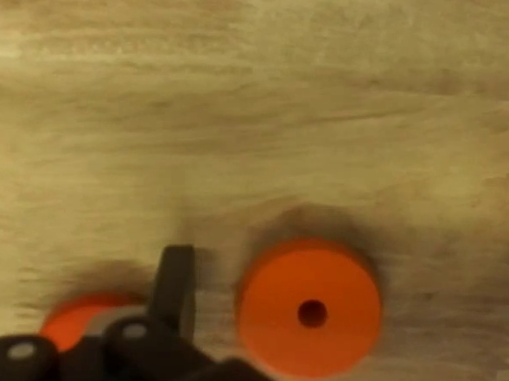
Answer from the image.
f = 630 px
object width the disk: 3.6cm
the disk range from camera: 15.8cm
